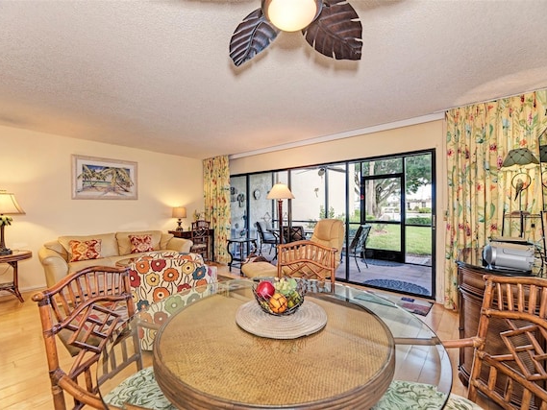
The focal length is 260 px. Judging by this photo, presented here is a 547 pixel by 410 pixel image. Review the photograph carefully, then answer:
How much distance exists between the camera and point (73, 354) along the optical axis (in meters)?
2.20

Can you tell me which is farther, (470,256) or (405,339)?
(470,256)

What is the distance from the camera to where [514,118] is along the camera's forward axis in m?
2.85

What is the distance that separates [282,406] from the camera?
73 centimetres

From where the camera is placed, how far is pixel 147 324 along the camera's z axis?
1.54m

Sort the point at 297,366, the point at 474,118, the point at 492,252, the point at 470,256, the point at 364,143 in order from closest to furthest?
1. the point at 297,366
2. the point at 492,252
3. the point at 470,256
4. the point at 474,118
5. the point at 364,143

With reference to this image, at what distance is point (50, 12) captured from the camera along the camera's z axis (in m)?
1.61

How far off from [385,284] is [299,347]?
363 cm

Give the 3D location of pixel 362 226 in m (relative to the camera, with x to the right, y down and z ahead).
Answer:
(1.75, 0.41, 5.17)

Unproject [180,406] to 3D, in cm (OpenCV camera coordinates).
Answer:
(-28, 60, 78)

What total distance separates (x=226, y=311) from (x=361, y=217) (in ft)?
16.1

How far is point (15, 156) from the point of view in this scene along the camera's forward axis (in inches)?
156

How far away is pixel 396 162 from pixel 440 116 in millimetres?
2033

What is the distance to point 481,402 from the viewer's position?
5.79ft

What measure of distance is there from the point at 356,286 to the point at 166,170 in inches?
178

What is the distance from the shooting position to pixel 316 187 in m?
5.77

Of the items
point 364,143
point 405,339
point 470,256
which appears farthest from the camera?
point 364,143

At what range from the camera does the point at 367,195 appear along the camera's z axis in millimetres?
5786

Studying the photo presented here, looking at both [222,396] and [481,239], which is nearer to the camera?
[222,396]

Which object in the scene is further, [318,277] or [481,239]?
[481,239]

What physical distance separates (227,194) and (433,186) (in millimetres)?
3981

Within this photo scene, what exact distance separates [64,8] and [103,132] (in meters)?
2.92

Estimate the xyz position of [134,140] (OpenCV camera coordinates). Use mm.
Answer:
(-2477, -1145, 4673)
